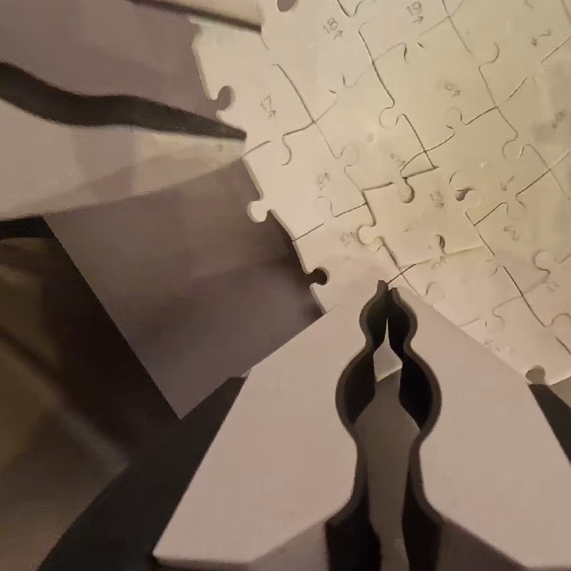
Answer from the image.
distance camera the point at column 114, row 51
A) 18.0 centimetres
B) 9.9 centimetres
A
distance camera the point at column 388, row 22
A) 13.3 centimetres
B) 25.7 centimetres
A
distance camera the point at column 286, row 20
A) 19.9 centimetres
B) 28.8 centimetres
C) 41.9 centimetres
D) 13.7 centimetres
D
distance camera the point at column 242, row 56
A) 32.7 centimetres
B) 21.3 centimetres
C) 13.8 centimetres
C
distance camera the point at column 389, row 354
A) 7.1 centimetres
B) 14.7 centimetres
B
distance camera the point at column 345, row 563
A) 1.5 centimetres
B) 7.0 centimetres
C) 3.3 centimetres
B
